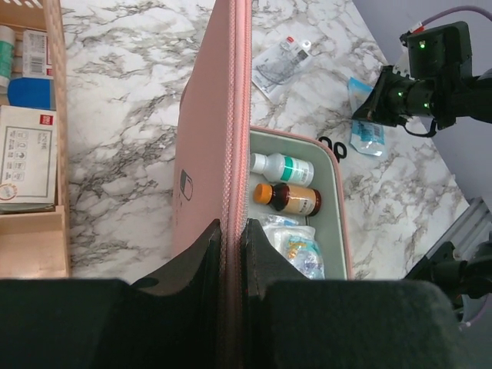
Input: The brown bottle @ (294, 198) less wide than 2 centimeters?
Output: no
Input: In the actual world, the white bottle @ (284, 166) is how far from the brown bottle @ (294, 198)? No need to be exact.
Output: 5 centimeters
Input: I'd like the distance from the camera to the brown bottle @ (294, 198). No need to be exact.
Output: 45 centimeters
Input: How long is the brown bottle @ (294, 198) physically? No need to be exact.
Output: 11 centimeters
